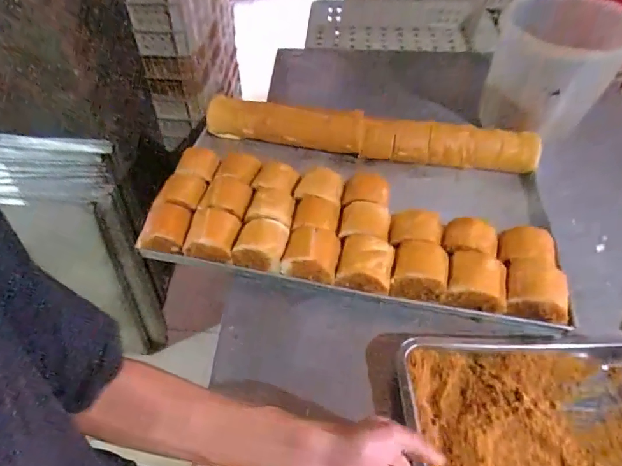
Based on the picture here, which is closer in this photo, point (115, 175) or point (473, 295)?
point (473, 295)

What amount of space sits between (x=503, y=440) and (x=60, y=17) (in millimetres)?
1265

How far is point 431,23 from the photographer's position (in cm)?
160.3

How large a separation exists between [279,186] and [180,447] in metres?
0.492

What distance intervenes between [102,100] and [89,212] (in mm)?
607

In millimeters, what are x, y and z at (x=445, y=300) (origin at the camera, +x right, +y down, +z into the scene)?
(206, 105, 653)

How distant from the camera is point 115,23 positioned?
1317 millimetres

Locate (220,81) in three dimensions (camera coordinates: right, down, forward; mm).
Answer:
(-394, -659, 1759)

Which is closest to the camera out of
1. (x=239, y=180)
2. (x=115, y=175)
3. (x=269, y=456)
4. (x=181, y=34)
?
(x=269, y=456)

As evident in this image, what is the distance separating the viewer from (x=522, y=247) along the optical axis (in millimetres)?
695

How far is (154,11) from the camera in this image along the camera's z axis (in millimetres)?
1303

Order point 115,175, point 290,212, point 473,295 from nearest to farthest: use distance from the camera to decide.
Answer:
point 473,295 < point 290,212 < point 115,175

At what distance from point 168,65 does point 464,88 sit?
1.005 metres

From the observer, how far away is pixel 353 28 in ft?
5.599

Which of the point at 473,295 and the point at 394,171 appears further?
the point at 394,171

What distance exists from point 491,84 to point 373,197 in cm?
59.7

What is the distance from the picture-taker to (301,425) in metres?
0.376

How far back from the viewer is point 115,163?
112.2 centimetres

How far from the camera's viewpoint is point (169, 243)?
2.245 feet

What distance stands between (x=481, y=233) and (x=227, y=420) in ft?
1.689

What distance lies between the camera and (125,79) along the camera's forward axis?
1466 millimetres

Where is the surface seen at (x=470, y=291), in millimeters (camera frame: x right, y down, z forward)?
(237, 88, 638)

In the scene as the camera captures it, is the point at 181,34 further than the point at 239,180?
Yes
